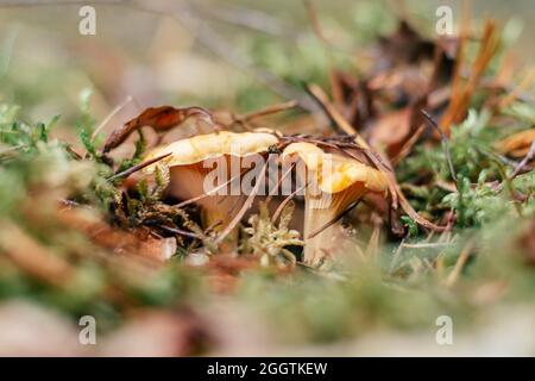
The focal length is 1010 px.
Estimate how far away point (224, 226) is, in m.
0.315
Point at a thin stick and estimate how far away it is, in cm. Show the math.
Position in the image: (244, 207)
Edges: (219, 243), (269, 161)
Apparent size = sqrt((269 - 219)^2 + (243 - 161)^2) = 96 px
Actual size ≈ 3.0 cm
Depth = focal length * actual size / apparent size = 1010 * 3.0 / 96 = 31.6 cm
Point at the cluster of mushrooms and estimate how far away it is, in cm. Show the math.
Position in the image: (291, 151)
Edges: (146, 161), (386, 194)
Apparent size = sqrt((386 - 146)^2 + (194 - 161)^2) = 242 px
Actual size ≈ 7.4 cm
Depth = focal length * actual size / apparent size = 1010 * 7.4 / 242 = 30.9 cm
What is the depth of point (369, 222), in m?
0.331
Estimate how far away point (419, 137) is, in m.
0.386
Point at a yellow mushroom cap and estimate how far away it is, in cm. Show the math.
Position in the image: (214, 147)
Edges: (145, 157), (277, 138)
Apparent size = sqrt((277 - 145)^2 + (157 - 138)^2) = 133 px
Actual size ≈ 4.0 cm
Depth = focal length * actual size / apparent size = 1010 * 4.0 / 133 = 30.4 cm
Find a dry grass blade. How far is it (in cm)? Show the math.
Position in the image: (138, 167)
Edges: (108, 180), (171, 152)
Apparent size = sqrt((171 - 108)^2 + (180 - 152)^2) = 69 px
Actual size ≈ 2.1 cm
Depth = focal length * actual size / apparent size = 1010 * 2.1 / 69 = 30.7 cm
